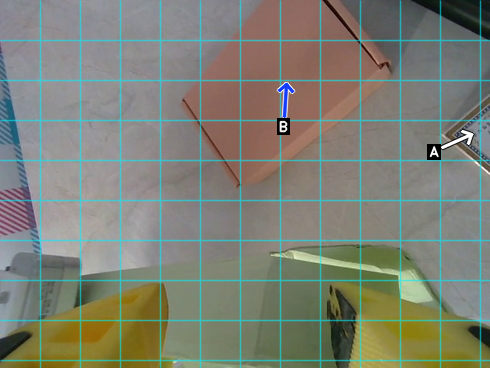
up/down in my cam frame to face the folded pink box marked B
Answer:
up
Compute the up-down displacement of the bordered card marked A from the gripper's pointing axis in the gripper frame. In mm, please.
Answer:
15 millimeters up
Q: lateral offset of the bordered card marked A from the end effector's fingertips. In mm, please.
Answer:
150 millimeters right
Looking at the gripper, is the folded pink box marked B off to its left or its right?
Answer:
right
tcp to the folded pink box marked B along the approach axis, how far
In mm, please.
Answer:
175 millimeters
